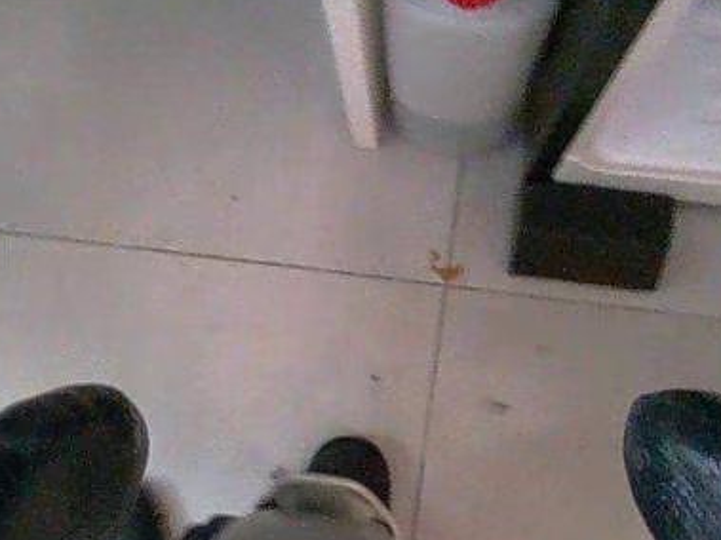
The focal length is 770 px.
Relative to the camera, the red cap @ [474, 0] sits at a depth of 43.2cm.
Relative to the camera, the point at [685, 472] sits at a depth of 8.4cm.
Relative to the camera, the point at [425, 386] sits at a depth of 61.3cm.
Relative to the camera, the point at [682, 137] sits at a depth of 53.9cm.
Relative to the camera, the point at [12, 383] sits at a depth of 63.1cm.
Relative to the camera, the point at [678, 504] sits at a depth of 8.6cm.
